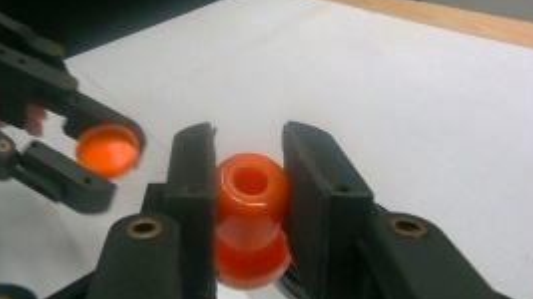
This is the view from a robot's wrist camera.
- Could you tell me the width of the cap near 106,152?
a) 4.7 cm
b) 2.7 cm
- b)
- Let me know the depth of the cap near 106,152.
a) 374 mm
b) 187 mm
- b)
